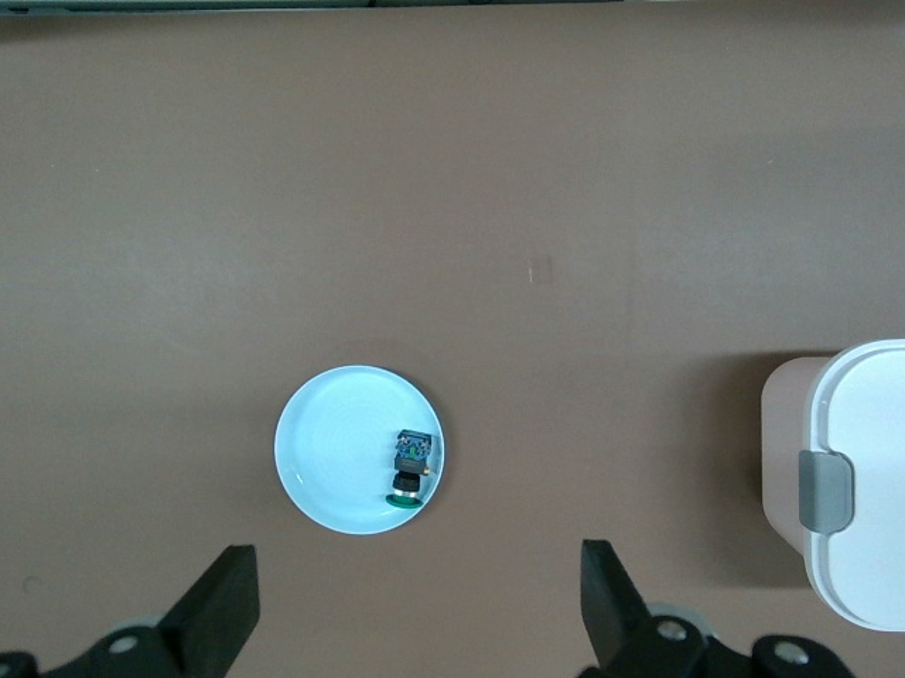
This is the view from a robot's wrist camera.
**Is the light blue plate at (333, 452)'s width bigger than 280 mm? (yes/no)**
no

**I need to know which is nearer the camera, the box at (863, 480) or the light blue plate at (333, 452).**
box

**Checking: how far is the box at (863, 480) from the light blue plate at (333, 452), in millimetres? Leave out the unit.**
488

